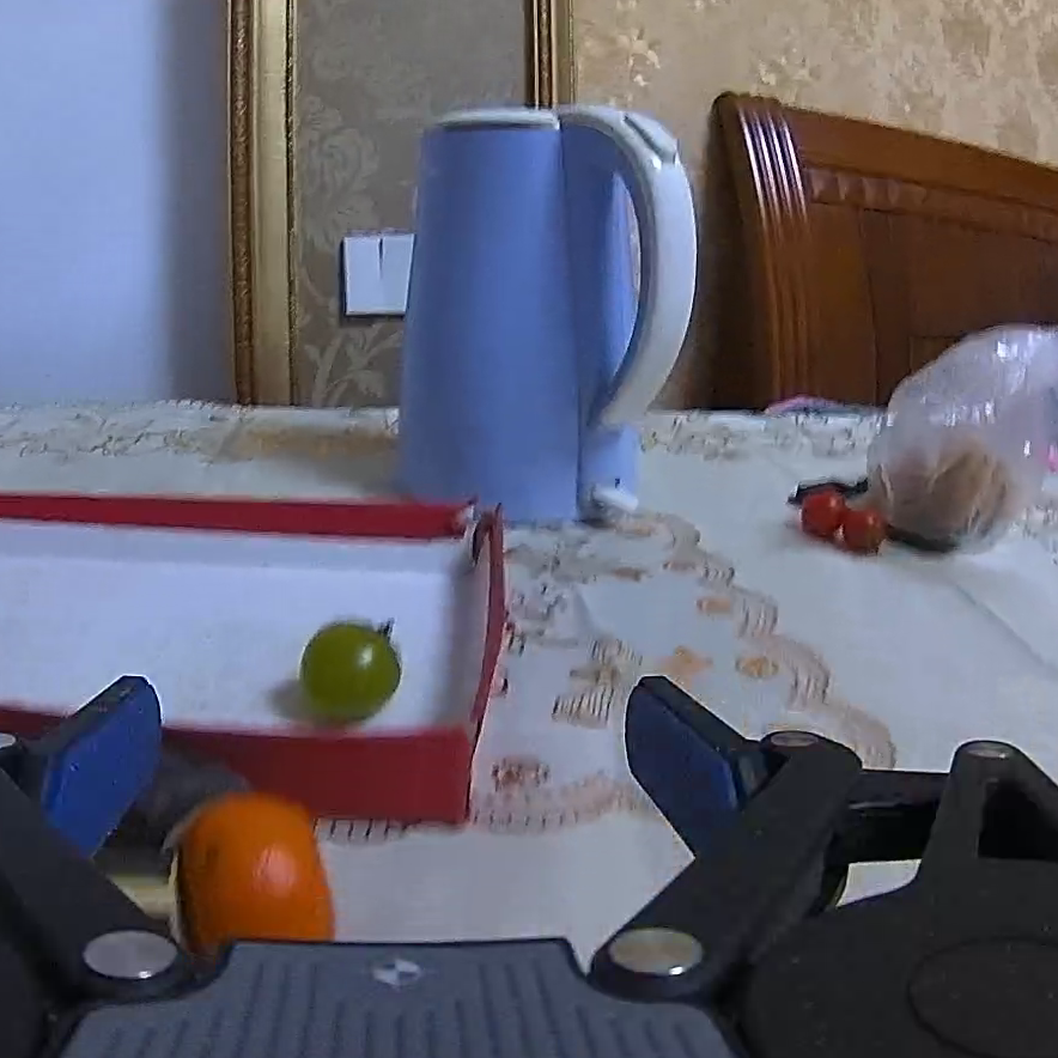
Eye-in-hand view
> If a marble started at the red box at <42, 600> and rolled straight toward the right edge of the photo, would it cross the photo's centre line?
yes
> To make the centring error on the plastic bag at <959, 454> worse, should the camera be rotated left or right?
left
